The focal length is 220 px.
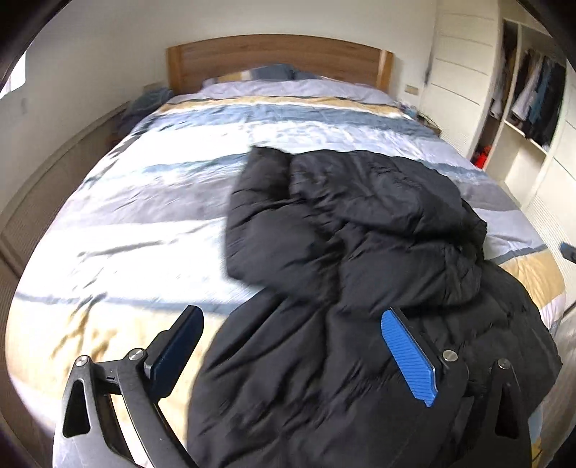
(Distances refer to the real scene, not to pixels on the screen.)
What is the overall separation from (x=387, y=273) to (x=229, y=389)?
20.3cm

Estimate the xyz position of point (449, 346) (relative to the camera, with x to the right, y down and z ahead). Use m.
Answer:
(0.180, 0.116, 0.187)

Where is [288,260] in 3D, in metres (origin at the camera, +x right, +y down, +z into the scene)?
(-0.004, 0.018, 0.249)

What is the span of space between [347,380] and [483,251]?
0.302 metres

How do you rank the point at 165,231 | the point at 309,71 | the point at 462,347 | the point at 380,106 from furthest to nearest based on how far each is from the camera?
the point at 309,71
the point at 380,106
the point at 165,231
the point at 462,347

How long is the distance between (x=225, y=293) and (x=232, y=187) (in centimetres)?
26.0

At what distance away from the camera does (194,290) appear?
0.287 m

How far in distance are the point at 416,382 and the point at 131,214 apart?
52.0cm

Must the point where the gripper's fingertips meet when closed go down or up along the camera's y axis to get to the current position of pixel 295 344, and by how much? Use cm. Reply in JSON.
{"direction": "down", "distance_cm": 6.3}

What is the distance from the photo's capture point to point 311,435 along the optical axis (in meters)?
0.137

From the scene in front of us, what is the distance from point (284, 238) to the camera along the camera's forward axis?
0.264 meters

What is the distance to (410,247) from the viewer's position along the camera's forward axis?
9.39 inches

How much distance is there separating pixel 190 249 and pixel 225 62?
1.684m

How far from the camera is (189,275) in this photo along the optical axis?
0.302m

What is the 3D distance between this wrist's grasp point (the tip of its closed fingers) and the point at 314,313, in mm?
107

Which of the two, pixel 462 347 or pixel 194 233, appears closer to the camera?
pixel 462 347

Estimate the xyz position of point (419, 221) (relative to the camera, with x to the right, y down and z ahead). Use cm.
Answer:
(15.4, -2.9, 23.7)

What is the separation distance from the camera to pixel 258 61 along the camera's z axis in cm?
125.2

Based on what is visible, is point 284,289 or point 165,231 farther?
point 165,231

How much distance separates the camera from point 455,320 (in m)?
0.215

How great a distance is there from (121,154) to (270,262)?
0.795 metres

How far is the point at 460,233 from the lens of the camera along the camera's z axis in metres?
0.251

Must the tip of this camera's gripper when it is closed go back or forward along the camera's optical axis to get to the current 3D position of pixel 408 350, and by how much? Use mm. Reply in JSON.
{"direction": "back", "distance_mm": 57}

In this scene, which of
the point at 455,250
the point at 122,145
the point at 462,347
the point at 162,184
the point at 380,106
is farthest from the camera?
the point at 380,106

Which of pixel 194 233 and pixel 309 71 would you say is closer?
pixel 194 233

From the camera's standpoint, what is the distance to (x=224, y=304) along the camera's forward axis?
278 millimetres

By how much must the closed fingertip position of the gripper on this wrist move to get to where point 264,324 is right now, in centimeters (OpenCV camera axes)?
(-2.8, 4.7, 8.7)
